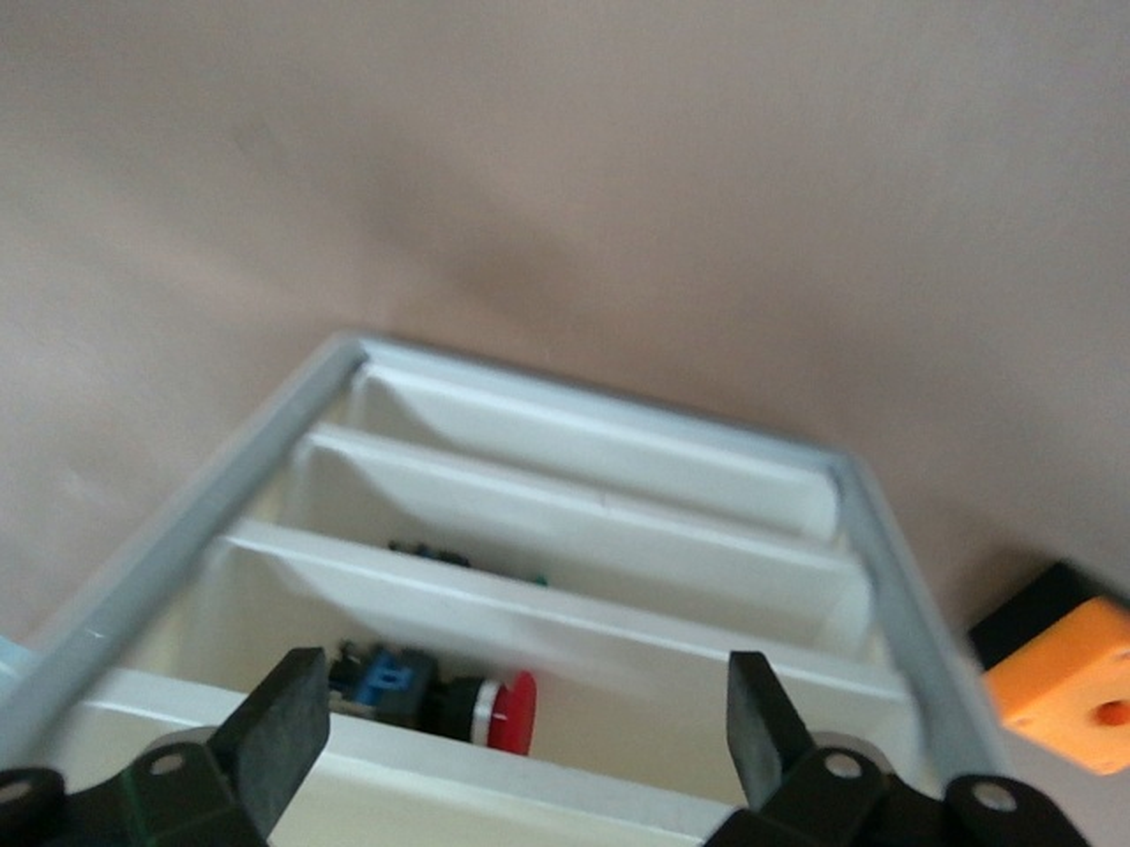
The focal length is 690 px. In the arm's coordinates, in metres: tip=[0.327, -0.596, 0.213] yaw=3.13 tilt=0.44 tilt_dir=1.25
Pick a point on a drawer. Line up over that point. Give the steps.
Drawer: at (583, 397)
Where the gripper would land: (607, 344)
Offset right in the image ~ -0.012 m
Offset up in the image ~ -0.025 m
Image right, in the arm's axes = (cos(yaw), sin(yaw)) = (cos(3.13), sin(3.13)) = (-1.000, 0.012)
Image up, in the arm's axes = (-sin(yaw), cos(yaw)) = (-0.012, -1.000)
Move = offset right * image right + offset up * image up = -0.012 * (-1.000, 0.012) + (-0.025) * (-0.012, -1.000) = (0.012, 0.025) m
Target = tip + move = (0.327, -0.596) + (0.012, 0.025) = (0.339, -0.571) m
Length of the move = sqrt(0.012**2 + 0.025**2) = 0.028 m
Lined up to begin with (within 0.02 m)? 0.028 >= 0.02, so no
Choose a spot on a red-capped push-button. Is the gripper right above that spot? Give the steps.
Red-capped push-button: at (463, 701)
Where the gripper would land: (607, 344)
Offset right in the image ~ -0.038 m
Offset up in the image ~ -0.072 m
Image right, in the arm's axes = (cos(yaw), sin(yaw)) = (cos(3.13), sin(3.13)) = (-1.000, 0.012)
Image up, in the arm's axes = (-sin(yaw), cos(yaw)) = (-0.012, -1.000)
Move = offset right * image right + offset up * image up = -0.038 * (-1.000, 0.012) + (-0.072) * (-0.012, -1.000) = (0.039, 0.072) m
Target = tip + move = (0.327, -0.596) + (0.039, 0.072) = (0.366, -0.524) m
Length of the move = sqrt(0.039**2 + 0.072**2) = 0.082 m
Lined up (within 0.02 m)? 0.082 >= 0.02, so no
